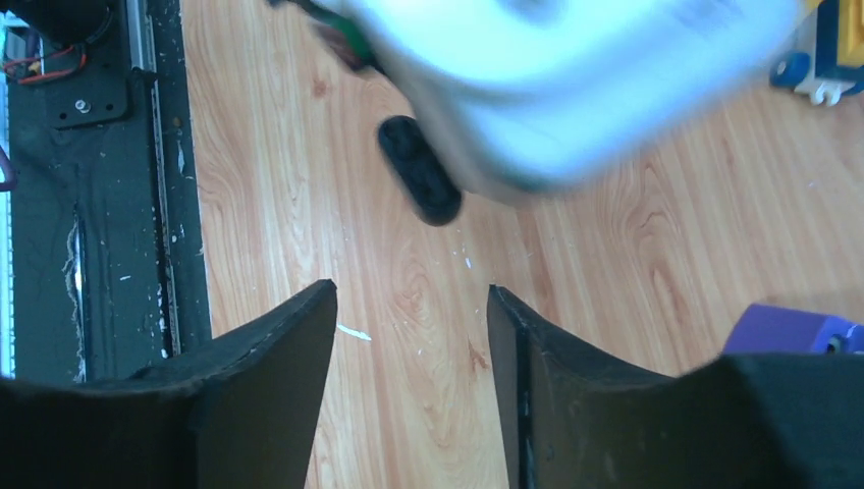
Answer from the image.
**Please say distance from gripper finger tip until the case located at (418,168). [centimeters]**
7.8

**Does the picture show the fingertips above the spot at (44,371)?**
Yes.

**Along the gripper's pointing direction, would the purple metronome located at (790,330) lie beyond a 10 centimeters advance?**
No.

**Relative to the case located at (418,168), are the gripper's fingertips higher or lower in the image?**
Lower.

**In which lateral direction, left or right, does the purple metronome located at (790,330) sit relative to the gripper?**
right

